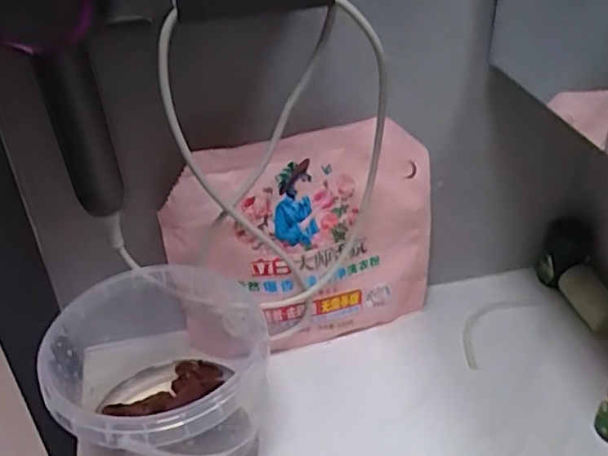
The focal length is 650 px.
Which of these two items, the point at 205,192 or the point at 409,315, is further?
the point at 409,315

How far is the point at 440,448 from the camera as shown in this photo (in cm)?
55.5

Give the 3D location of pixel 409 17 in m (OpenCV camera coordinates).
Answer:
(0.085, -0.170, 0.523)

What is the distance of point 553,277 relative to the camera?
2.313 ft

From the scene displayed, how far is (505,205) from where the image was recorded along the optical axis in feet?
2.23

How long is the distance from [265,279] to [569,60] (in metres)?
0.34

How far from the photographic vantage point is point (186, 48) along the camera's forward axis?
425mm

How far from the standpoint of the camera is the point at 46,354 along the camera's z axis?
46.8 cm

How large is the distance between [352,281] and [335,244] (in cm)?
5.3

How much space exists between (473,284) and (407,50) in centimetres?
30.1

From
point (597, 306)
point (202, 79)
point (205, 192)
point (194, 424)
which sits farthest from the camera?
point (597, 306)

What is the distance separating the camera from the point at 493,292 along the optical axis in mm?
713

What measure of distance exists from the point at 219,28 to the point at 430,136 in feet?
0.81

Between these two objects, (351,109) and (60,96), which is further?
(351,109)

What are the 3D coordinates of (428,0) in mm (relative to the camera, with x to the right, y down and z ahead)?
(100, -183, 521)

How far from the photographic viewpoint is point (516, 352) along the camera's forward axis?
2.080 ft

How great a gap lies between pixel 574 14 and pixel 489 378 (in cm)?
33.8

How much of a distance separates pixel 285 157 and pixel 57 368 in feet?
0.79

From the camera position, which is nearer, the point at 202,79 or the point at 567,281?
the point at 202,79

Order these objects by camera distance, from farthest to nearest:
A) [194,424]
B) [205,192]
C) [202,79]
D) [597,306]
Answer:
[597,306], [205,192], [202,79], [194,424]

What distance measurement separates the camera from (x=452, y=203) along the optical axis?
66.3 cm

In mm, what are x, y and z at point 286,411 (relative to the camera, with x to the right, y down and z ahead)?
(-16, 166, 585)

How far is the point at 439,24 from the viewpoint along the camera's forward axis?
53.2 cm
